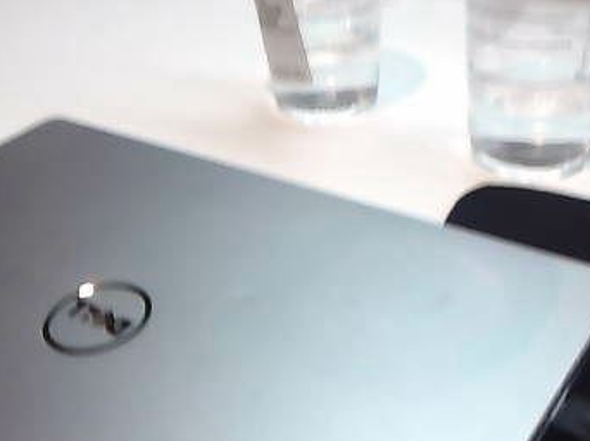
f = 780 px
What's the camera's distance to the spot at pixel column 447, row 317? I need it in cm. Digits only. 27.3
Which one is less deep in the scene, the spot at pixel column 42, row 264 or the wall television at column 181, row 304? not in this picture
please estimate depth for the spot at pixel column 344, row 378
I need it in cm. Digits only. 25.6
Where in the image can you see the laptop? column 206, row 410
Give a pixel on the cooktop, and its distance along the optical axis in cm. cooktop not found
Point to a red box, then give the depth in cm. no red box in this image
